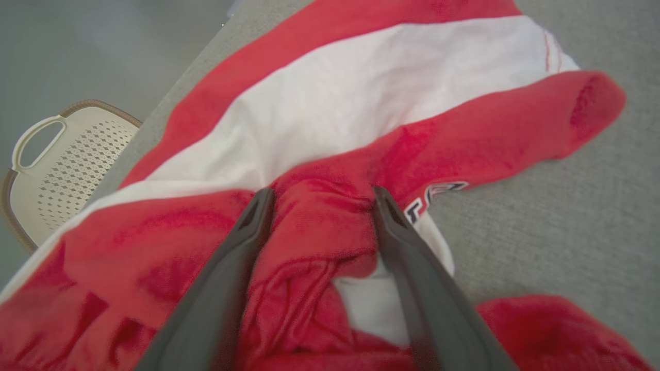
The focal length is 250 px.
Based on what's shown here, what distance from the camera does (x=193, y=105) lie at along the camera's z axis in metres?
0.147

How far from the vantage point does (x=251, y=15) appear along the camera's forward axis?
0.167 meters

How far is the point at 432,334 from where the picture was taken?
0.056 m

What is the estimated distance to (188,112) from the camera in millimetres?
146
